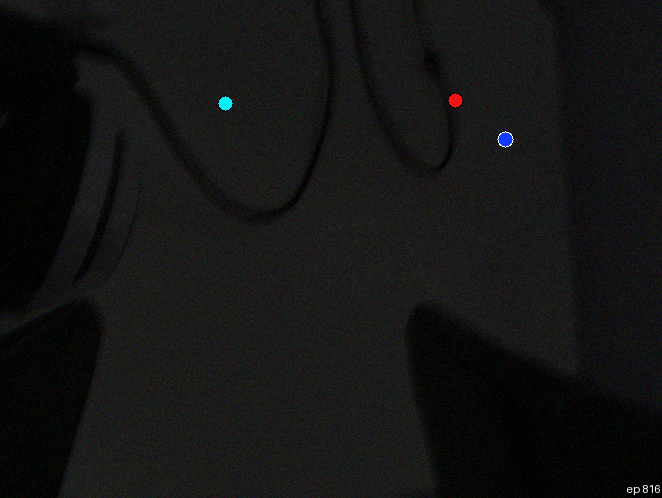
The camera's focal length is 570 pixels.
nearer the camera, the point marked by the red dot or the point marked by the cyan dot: the point marked by the cyan dot
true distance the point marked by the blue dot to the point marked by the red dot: 5 inches
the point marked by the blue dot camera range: 28 inches
